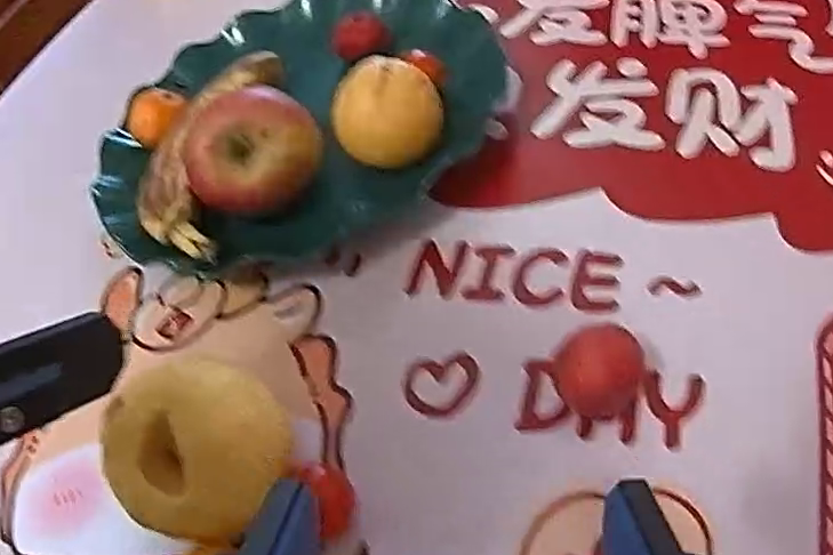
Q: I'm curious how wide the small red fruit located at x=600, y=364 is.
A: 3.3 cm
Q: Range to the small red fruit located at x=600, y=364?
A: 23.7 cm
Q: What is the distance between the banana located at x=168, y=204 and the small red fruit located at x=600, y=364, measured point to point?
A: 22.0 cm
